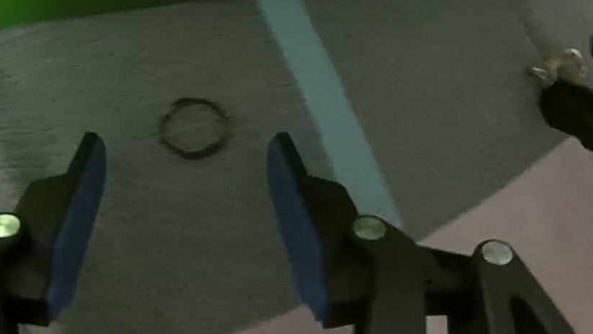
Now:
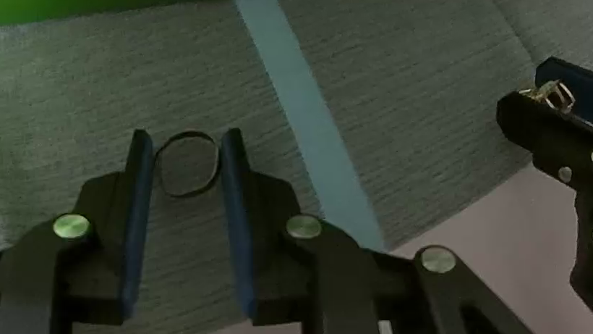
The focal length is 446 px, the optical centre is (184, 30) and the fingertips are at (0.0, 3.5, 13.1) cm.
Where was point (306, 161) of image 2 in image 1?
[329, 153]
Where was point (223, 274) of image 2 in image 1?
[256, 270]
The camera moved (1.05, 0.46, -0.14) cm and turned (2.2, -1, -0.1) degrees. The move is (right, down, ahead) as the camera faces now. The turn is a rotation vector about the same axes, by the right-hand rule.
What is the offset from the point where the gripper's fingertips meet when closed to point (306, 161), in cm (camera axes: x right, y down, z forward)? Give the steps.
In image 1: (329, 153)
Lens distortion: too large to triangulate
Estimated depth ≈ 12.8 cm
Right of the camera ≈ 3.7 cm
Down from the camera ≈ 4.0 cm
Offset = (right, down, depth) − fingertips = (3.7, 4.0, 12.8) − (0.0, 3.5, 13.1) = (3.7, 0.5, -0.3) cm
Between the fingers? maybe
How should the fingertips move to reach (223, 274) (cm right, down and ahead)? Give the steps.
In image 1: (256, 270)
Lens distortion: too large to triangulate
Estimated depth ≈ 11.1 cm
Right of the camera ≈ 1.1 cm
Down from the camera ≈ 6.8 cm
Offset = (right, down, depth) − fingertips = (1.1, 6.8, 11.1) − (0.0, 3.5, 13.1) = (1.1, 3.3, -2.0) cm
Between the fingers? no
